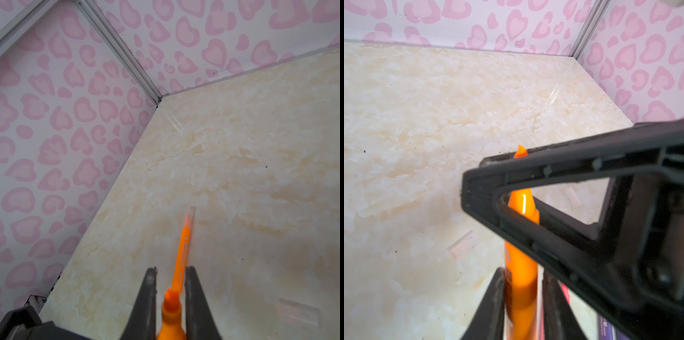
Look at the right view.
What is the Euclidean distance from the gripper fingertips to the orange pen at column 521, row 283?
10 millimetres
